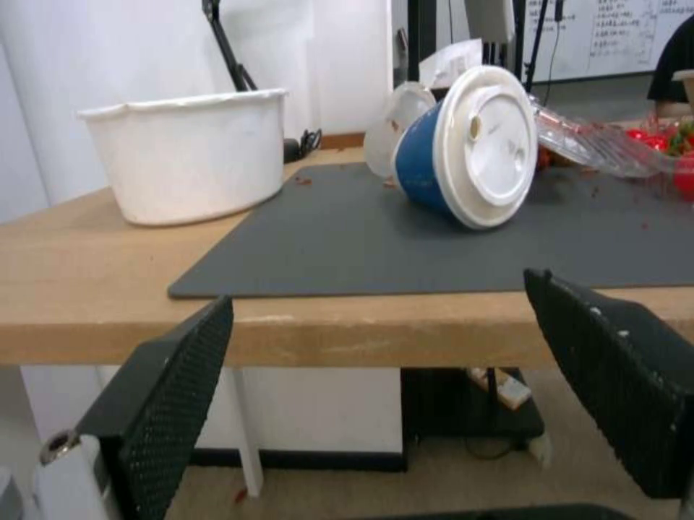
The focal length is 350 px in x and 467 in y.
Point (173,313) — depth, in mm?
212
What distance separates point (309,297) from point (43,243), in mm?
323
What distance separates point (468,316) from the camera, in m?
0.181
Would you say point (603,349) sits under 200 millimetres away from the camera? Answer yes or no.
Yes.
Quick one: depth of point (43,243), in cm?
36.0
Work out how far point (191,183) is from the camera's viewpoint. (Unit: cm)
34.6
